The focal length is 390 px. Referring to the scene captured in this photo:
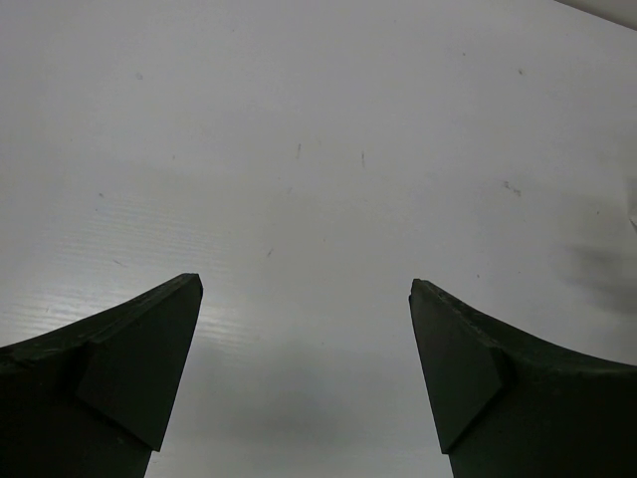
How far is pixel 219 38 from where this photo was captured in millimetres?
372

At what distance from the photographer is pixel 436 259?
37.3 centimetres

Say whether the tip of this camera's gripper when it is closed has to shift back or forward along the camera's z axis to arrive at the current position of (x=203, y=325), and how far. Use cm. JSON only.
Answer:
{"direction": "forward", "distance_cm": 15.1}

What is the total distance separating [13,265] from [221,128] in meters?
0.190

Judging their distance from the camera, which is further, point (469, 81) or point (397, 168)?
point (469, 81)

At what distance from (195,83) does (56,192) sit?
0.492 feet

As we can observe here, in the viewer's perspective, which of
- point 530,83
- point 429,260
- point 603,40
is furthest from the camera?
point 603,40

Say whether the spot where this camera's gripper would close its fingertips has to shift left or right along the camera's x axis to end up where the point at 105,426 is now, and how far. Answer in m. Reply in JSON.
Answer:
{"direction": "left", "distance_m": 0.041}

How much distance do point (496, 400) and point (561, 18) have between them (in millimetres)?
640

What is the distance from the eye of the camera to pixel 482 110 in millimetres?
443

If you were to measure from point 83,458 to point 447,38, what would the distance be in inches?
20.30

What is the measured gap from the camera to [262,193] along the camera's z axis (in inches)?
13.46

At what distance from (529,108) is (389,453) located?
1.358 feet

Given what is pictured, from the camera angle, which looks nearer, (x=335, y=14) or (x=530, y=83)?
(x=335, y=14)

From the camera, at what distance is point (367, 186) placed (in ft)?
1.224

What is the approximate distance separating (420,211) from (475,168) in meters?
0.090

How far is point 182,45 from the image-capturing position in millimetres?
359

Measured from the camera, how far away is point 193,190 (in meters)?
0.326

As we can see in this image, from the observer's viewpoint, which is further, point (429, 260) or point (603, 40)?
point (603, 40)

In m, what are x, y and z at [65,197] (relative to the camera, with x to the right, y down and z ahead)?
(-0.194, -0.034, 0.297)

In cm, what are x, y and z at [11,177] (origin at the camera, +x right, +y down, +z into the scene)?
(-23.0, -4.9, 29.0)

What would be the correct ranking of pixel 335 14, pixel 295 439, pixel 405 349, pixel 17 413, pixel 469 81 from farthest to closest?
pixel 469 81
pixel 335 14
pixel 405 349
pixel 295 439
pixel 17 413

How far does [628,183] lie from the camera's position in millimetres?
479

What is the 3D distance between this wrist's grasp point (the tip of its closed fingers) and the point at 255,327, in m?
0.174

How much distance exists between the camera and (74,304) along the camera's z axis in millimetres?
279

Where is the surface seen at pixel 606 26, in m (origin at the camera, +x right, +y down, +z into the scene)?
(0.412, -0.309, 0.554)

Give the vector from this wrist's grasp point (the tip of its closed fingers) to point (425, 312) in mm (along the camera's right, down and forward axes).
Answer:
(41, 6, -21)
